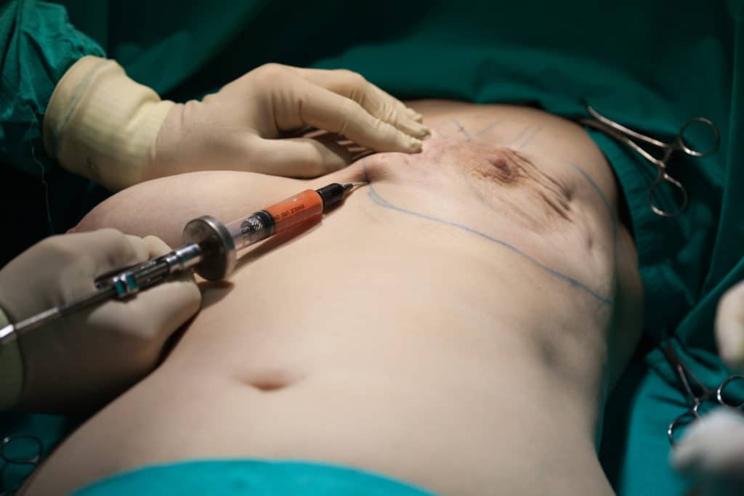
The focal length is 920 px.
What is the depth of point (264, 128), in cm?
64.1
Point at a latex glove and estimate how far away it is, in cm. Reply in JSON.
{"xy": [219, 125], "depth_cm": 62.4}
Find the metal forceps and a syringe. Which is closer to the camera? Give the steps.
Metal forceps: pixel (653, 160), depth ~ 70.1 cm
Syringe: pixel (254, 228), depth ~ 54.8 cm
Compare the depths: 54.8 < 70.1
Answer: syringe
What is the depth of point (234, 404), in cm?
47.0
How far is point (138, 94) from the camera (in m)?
0.656
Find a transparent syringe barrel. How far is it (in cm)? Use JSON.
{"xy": [275, 218], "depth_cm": 55.7}
